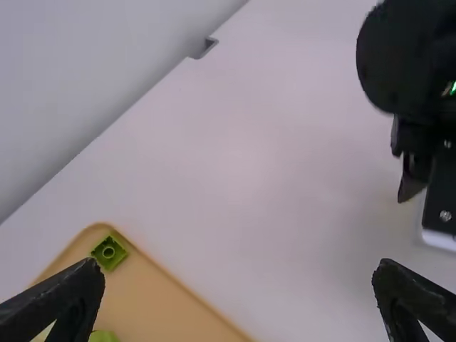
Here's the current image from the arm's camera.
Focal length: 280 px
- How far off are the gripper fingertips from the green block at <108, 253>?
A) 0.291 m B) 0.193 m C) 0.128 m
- A)
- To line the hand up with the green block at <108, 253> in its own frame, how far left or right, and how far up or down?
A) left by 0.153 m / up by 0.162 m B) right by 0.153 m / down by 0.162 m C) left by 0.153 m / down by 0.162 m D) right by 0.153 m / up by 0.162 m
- C)
